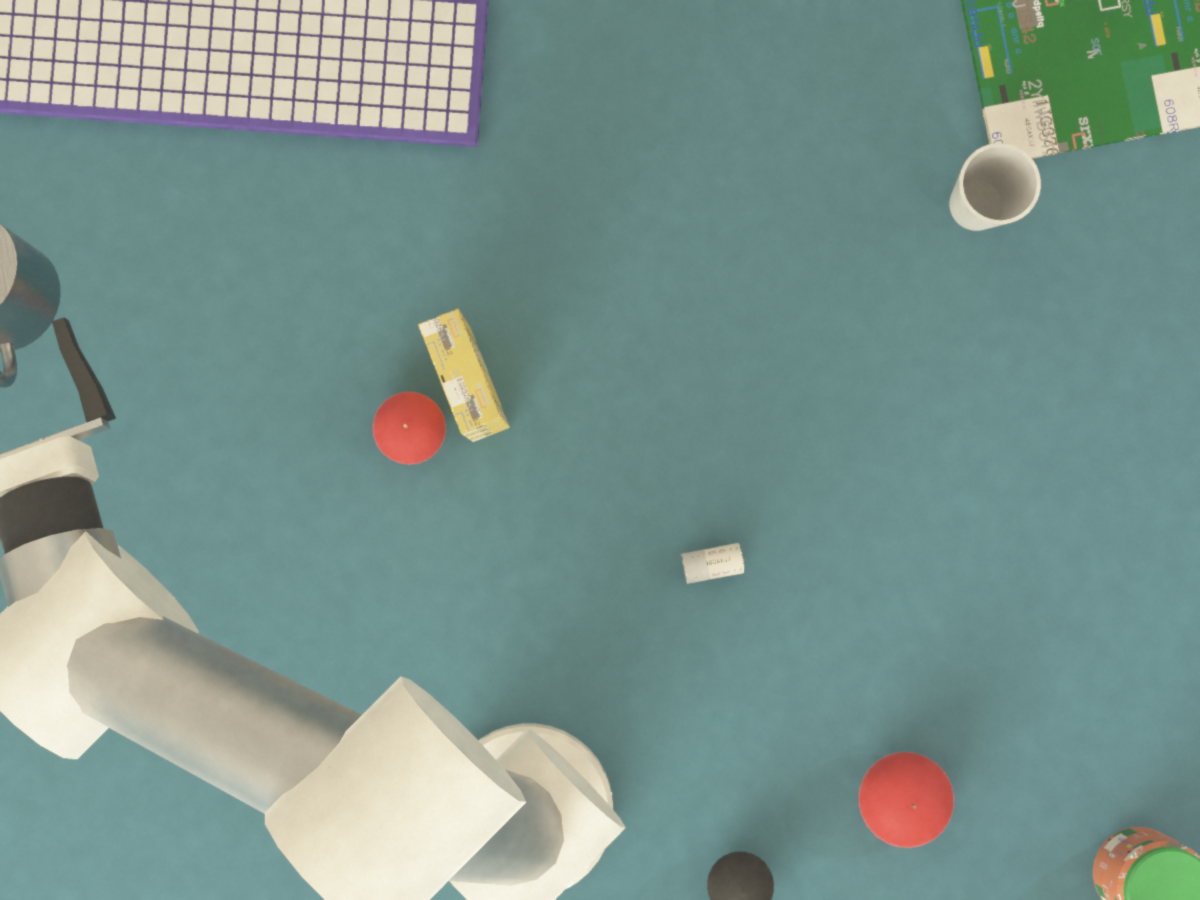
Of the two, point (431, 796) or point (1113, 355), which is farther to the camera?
point (1113, 355)

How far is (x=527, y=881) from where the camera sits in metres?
1.58

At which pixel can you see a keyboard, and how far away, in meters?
(252, 65), 1.795 meters

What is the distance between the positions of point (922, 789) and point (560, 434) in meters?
0.43

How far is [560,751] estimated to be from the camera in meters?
1.75

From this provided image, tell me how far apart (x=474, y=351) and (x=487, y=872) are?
424 mm

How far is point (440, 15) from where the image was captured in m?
1.79

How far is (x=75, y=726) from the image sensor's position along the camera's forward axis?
1421 mm

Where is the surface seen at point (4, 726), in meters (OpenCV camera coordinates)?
(-0.511, 0.237, 1.787)

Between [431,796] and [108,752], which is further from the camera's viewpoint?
[108,752]

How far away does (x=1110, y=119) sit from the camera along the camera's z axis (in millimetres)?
1799

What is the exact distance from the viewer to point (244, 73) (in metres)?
1.79

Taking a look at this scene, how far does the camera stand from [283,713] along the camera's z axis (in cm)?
130.8

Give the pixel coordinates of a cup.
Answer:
[995, 187]

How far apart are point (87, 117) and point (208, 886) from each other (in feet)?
2.20

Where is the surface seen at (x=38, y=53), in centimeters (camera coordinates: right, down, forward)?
(-48.4, -34.1, 179.2)

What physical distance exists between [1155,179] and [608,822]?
73.5 centimetres

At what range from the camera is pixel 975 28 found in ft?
5.91
